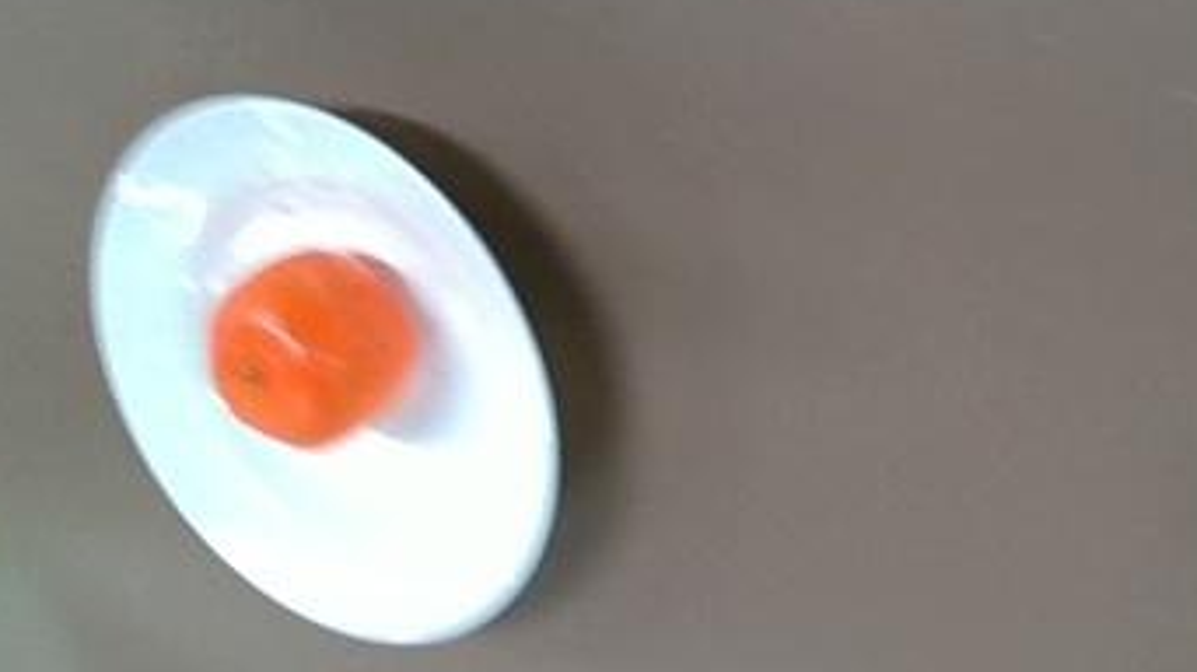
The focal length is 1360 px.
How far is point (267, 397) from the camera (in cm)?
49.5
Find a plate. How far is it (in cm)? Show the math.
Pixel: (425, 533)
Endpoints: (159, 120), (491, 618)
Size in the image = sqrt((491 - 159)^2 + (618 - 120)^2) = 599 px
Real size ≈ 23.1 cm
Depth = focal length * real size / size in the image = 1360 * 23.1 / 599 = 52.4 cm
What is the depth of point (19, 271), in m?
0.635
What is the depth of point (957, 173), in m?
0.419
